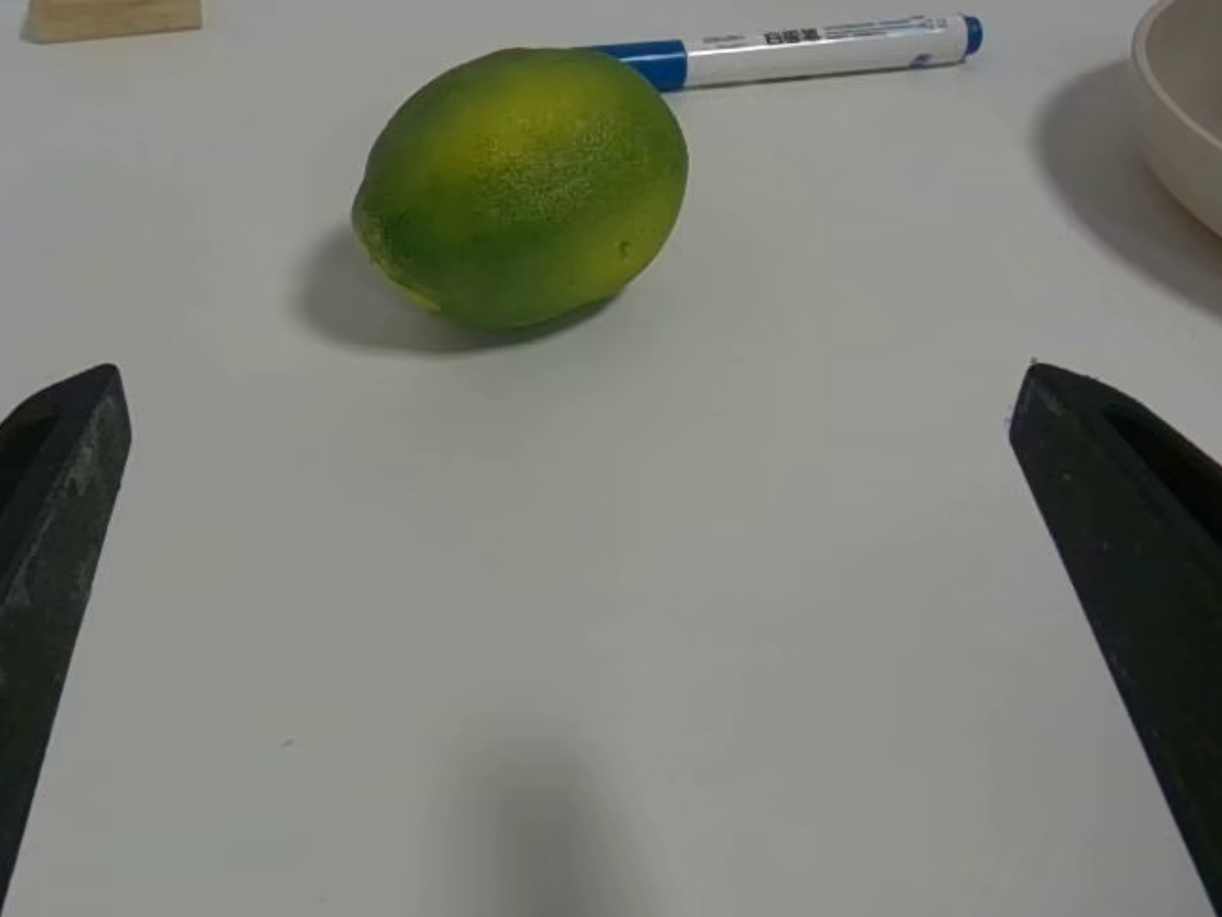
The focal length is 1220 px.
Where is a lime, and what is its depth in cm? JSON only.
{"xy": [522, 189], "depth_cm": 28.5}
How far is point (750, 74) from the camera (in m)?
0.417
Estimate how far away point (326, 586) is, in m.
0.265
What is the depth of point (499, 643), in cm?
25.4
